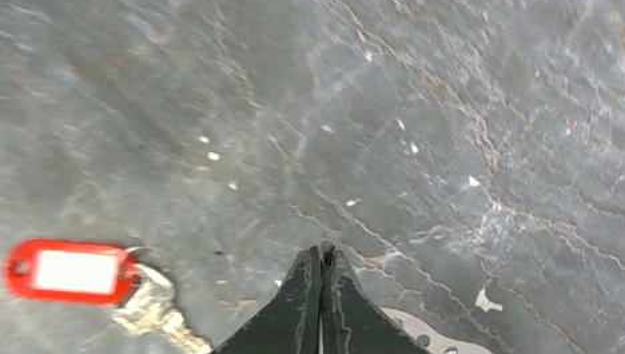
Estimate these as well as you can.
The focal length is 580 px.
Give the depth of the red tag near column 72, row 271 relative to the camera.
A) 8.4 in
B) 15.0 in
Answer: A
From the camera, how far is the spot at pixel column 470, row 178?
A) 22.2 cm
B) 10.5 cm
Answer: A
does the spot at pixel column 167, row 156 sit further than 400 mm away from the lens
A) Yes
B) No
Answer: B
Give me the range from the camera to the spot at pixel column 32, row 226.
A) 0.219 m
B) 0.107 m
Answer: A
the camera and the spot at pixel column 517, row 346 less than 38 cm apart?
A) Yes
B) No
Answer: A
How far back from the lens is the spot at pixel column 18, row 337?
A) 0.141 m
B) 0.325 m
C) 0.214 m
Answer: C
